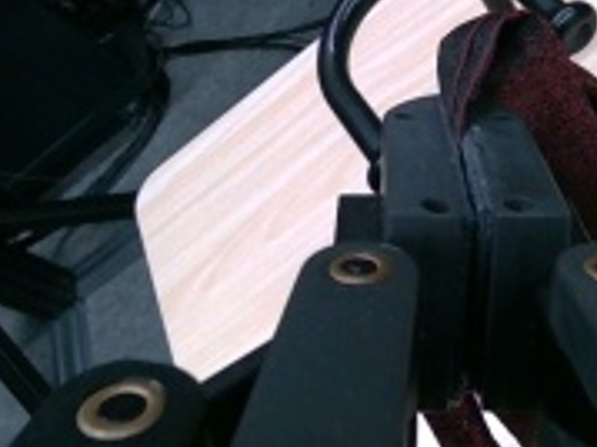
> From the camera, how far is the spot at (91,245)? (Unit: metres)
1.51 m.
> Give me the direct distance from the spot at (488,118) to the spot at (568,231). (Unit: metres)
0.03 m.
> Please report the distance between the lens and the spot at (568,231). (Unit: metres)
0.08 m.
> In terms of depth, which comes first from the camera: the spot at (15,321) or the spot at (488,118)?
The spot at (488,118).
> Tell me the distance between the camera and the spot at (215,111). (Unit: metres)
1.50 m.
> What distance separates the spot at (215,111) from the spot at (15,321)? (Unit: metres)
0.57 m.
> I'd like the distance from the camera to the spot at (51,58). (Unit: metres)
1.41 m.
> Tell me the distance between the camera and the spot at (498,285). (Unit: metres)
0.08 m.
